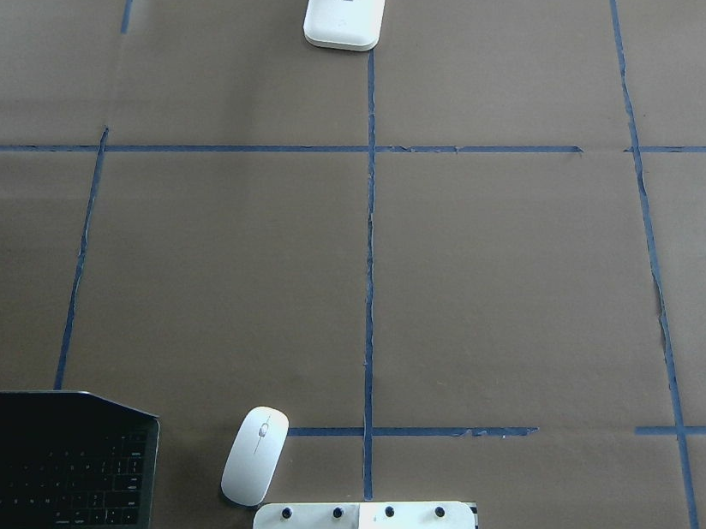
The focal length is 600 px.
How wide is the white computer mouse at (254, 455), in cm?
5.8
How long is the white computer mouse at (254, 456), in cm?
11.7
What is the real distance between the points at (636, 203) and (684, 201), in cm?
6.9
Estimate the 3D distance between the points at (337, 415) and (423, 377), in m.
0.12
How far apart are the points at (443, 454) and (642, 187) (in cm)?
47.5
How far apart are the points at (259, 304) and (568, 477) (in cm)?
45.2
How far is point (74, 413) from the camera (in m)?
0.75
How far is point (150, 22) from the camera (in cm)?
97.1
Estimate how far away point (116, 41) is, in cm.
95.9
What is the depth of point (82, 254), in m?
0.83
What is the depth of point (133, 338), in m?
0.79
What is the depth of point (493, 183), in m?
0.88
